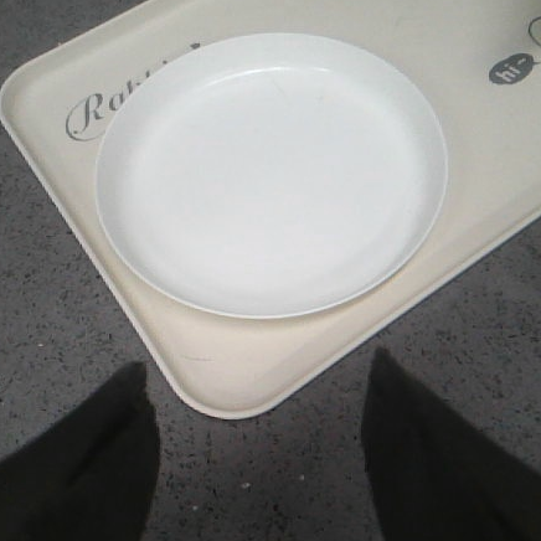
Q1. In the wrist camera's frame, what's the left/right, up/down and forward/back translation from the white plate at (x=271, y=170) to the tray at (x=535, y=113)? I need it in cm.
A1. right by 14.8 cm / up by 3.2 cm / forward by 0.4 cm

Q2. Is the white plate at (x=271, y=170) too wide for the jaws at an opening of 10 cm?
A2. yep

